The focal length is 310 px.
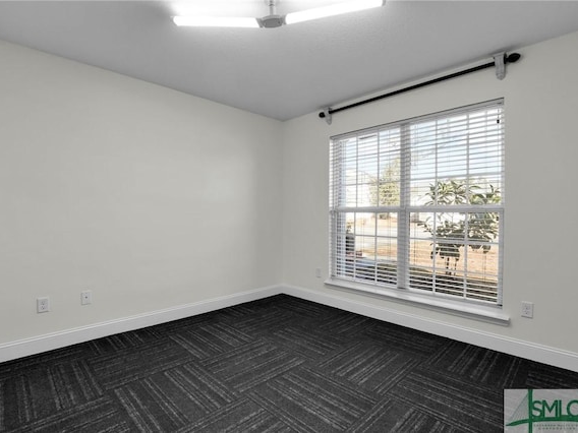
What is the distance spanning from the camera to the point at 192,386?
81.2 inches

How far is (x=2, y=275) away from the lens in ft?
7.70

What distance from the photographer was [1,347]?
2.32m

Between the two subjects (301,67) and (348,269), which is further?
(348,269)

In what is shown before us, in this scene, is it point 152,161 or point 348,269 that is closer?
point 152,161

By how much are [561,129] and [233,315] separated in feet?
11.3

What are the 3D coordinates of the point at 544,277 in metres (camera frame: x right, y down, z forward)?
(2.01, 0.48, 2.45)

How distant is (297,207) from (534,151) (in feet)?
8.61

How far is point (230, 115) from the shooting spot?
3868 mm

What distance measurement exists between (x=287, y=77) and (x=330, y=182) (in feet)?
4.66

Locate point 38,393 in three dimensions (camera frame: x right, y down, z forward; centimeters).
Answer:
(-161, 114, 194)

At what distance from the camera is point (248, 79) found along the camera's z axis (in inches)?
121

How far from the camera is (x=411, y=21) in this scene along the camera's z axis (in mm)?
2176

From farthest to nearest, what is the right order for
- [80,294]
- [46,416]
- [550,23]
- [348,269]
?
1. [348,269]
2. [80,294]
3. [550,23]
4. [46,416]

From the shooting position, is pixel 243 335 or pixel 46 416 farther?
pixel 243 335

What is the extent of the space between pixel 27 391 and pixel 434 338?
3.19 m

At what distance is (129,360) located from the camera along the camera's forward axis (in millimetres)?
2414

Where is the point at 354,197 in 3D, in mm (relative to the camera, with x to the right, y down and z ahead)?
(800, -230, 3771)

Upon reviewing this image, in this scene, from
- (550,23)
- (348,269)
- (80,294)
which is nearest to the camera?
(550,23)

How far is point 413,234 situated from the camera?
3244mm

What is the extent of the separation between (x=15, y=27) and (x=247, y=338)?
3.06 m

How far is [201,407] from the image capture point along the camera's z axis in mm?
1850

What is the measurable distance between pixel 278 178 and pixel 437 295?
251 centimetres
